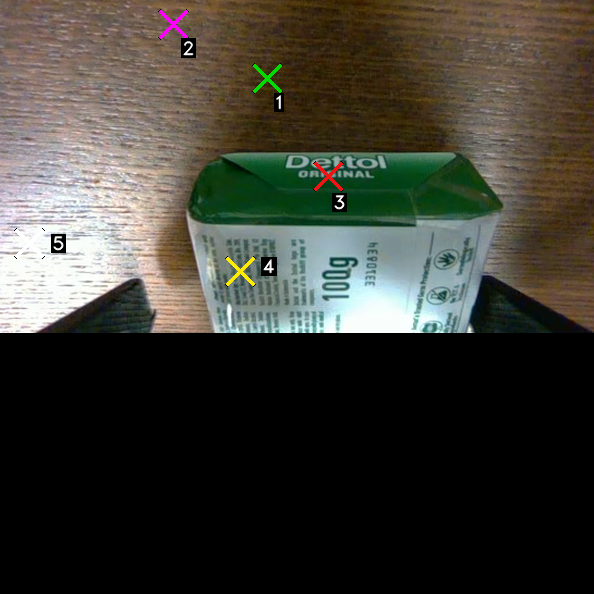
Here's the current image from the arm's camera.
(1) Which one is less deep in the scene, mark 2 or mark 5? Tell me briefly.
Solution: Mark 2, by the look of it.
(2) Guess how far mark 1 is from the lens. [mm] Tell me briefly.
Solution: Estimated at 76 mm.
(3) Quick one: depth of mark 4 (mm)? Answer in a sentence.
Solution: It's roughly 64 mm from the lens.
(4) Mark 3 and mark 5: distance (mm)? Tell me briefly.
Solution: About 90 mm, straight-line.
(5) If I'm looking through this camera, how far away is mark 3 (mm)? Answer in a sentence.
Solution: The camera is 67 mm from mark 3.
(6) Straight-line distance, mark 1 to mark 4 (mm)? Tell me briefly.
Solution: About 40 mm.
